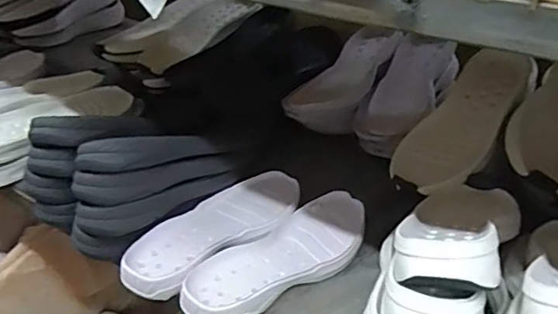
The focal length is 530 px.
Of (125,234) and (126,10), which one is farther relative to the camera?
(126,10)

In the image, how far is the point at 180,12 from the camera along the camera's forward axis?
1140 mm

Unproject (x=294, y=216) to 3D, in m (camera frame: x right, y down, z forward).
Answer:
(0.021, 0.079, 0.697)

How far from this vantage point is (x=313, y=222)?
0.689m

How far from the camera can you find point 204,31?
1.131 m

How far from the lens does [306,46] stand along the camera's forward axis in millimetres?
952

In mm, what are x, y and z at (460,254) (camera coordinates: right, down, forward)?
(142, 76, 412)

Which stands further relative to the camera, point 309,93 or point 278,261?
point 309,93

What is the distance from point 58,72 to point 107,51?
0.409 ft

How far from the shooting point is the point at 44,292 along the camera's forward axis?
4.355 ft

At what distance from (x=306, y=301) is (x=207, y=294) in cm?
11.2

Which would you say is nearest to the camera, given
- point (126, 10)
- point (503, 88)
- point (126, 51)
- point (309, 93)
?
point (503, 88)

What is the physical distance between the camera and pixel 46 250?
136.3cm

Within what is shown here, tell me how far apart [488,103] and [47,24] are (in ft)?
3.411

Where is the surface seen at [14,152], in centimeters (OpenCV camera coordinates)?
(-39.4, -0.7, 78.2)

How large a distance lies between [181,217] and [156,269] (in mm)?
90

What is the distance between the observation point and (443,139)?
69.5 centimetres

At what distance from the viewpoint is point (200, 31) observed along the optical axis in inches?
44.42

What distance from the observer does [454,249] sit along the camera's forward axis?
416 millimetres

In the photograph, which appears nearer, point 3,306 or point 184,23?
point 184,23

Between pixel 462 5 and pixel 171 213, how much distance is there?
48.2 cm

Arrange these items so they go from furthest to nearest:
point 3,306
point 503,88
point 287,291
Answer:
point 3,306
point 503,88
point 287,291

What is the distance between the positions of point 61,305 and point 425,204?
3.698 ft
